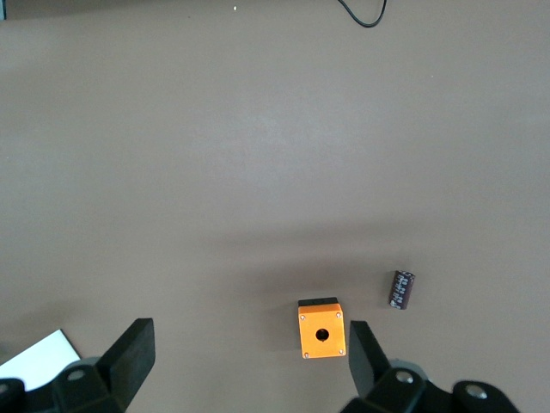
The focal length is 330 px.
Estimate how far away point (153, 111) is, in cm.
58.3
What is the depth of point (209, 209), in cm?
59.6
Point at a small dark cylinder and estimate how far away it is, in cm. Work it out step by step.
Location: (402, 290)
Edge pixels: (396, 308), (405, 272)
Size in the image = sqrt((405 - 396)^2 + (308 - 272)^2) = 37 px
True size: about 6.6 cm
Distance from the camera = focal length * true size / size in the image = 330 * 6.6 / 37 = 58.9 cm
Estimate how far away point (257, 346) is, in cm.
61.8
